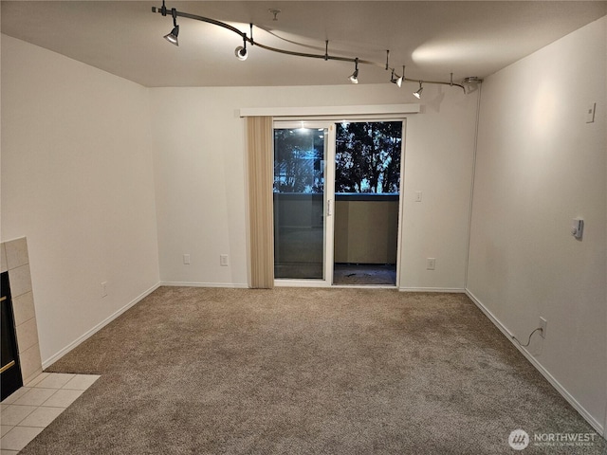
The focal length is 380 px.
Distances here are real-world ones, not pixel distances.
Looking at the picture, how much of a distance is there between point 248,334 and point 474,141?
2986mm

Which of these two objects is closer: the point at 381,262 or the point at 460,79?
the point at 460,79

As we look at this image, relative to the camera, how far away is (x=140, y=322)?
3461 mm

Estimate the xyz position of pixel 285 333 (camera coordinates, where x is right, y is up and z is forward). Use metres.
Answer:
(-0.15, -0.91, 3.25)

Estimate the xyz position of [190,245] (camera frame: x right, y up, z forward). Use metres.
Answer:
(-1.32, -0.20, 4.39)

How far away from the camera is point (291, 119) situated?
4.14m

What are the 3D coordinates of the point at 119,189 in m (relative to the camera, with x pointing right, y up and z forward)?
(-1.75, 0.37, 3.59)

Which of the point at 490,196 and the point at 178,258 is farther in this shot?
the point at 178,258

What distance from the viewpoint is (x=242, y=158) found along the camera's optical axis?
13.7 ft

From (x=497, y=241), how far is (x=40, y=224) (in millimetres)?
3642

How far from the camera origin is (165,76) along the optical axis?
3561mm

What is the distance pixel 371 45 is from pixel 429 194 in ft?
6.46

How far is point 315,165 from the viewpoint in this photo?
4270mm

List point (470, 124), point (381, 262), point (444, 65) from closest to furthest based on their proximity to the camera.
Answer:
1. point (444, 65)
2. point (470, 124)
3. point (381, 262)

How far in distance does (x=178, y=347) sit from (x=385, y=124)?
4.42 metres

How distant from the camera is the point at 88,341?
3.10 m

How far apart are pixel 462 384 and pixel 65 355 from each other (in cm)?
288

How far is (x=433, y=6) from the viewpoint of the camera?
74.2 inches

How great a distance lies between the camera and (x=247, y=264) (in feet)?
14.4

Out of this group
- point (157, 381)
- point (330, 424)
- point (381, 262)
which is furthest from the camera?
point (381, 262)

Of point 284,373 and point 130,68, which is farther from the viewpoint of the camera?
point 130,68

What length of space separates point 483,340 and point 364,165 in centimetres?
349

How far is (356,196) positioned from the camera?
5191 mm
